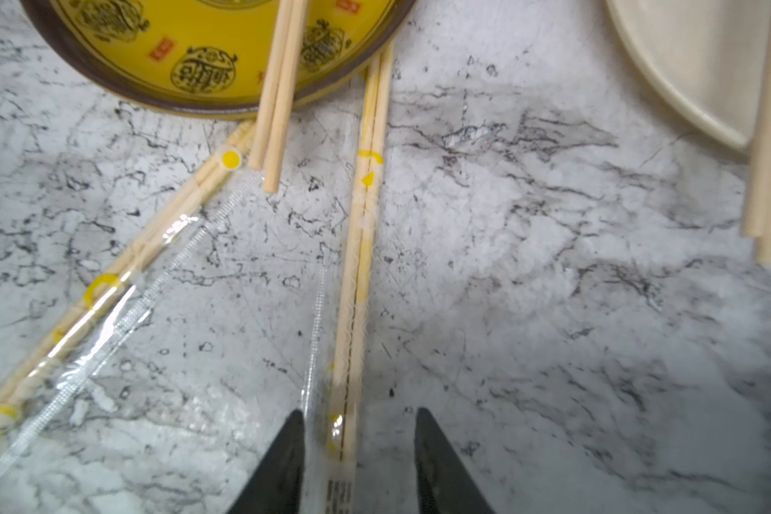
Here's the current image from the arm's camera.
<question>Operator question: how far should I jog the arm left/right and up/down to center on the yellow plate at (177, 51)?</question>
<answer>The sideways and vertical offset from the gripper's axis to the yellow plate at (177, 51) is 2.8 inches to the left and 4.0 inches up.</answer>
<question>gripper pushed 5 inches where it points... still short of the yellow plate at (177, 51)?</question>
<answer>No</answer>
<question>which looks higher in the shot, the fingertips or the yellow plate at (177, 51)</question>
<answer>The yellow plate at (177, 51) is higher in the shot.</answer>
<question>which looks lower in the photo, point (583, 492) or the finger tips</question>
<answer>Point (583, 492) is lower in the photo.</answer>
